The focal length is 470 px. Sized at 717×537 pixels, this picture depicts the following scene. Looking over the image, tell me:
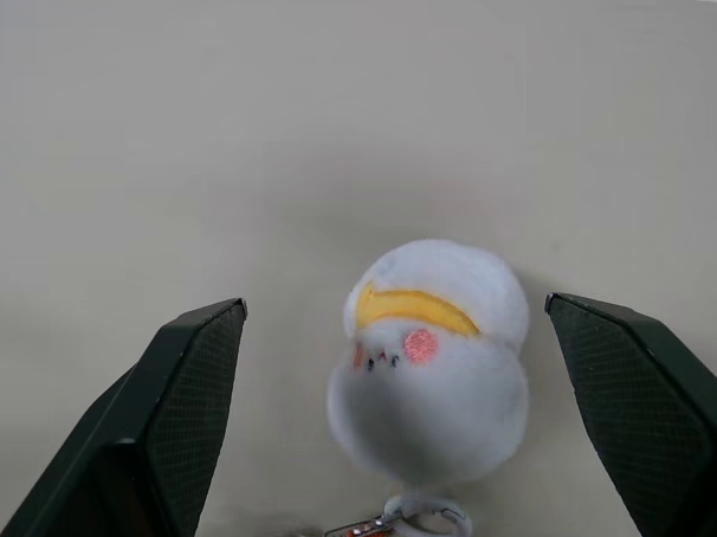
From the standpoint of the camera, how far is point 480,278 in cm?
11.8

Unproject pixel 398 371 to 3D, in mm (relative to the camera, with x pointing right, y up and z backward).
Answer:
(10, -26, -116)

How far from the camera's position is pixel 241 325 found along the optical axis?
10.3cm

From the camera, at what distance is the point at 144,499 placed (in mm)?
60

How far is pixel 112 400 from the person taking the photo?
2.47 inches

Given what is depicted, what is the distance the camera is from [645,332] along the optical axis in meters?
0.08

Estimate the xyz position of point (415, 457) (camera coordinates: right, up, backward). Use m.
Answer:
(0.014, -0.046, -0.114)

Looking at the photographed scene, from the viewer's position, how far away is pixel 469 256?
11.9 cm

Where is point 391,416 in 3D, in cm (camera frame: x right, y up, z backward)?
(0.8, -3.7, -11.6)

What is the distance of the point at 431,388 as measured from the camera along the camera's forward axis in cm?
11.3

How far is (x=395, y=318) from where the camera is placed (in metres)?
0.12

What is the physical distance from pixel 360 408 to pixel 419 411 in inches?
0.61

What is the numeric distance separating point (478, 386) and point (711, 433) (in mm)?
56

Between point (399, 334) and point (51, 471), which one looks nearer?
point (51, 471)

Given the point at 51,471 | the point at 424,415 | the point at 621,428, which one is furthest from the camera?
the point at 424,415

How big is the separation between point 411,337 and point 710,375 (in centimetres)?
6.3

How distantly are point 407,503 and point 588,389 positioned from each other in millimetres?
69

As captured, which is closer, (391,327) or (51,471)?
(51,471)

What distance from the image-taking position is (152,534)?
0.06 meters

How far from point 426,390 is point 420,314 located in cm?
1.9

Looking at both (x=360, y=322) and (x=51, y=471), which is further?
(x=360, y=322)

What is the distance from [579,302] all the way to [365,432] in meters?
0.06

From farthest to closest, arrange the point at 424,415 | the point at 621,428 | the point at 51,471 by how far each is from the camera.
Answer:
the point at 424,415
the point at 621,428
the point at 51,471
